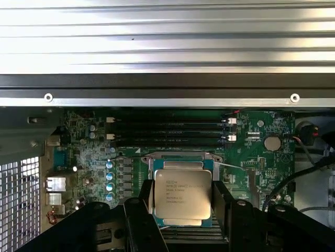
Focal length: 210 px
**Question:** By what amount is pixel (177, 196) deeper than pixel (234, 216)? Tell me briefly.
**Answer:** About 2.0 in.

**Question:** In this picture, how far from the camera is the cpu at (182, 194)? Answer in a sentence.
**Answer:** The depth is 5.6 in.

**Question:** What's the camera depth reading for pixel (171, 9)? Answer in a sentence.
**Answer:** Its depth is about 11.2 in.

